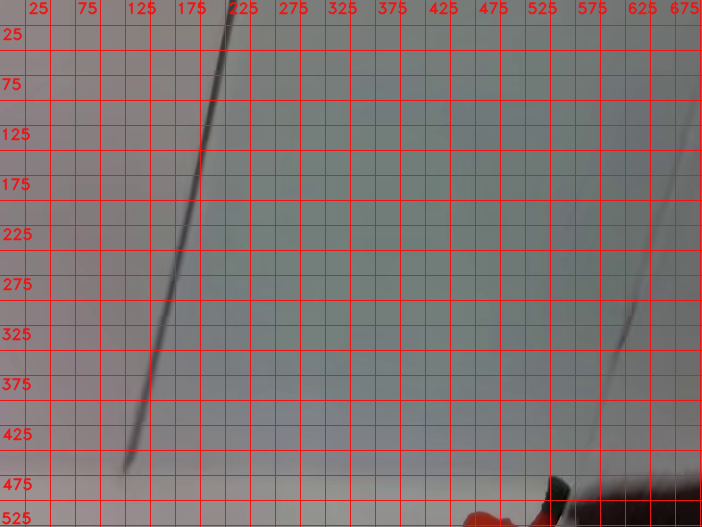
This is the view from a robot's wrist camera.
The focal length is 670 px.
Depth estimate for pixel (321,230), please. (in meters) 0.529 m.
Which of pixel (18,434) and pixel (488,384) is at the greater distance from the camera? Pixel (488,384).
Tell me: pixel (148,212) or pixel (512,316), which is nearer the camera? Pixel (148,212).
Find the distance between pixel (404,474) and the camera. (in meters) 0.634 m.
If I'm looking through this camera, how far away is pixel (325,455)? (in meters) 0.604 m.
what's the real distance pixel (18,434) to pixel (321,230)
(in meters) 0.272 m.
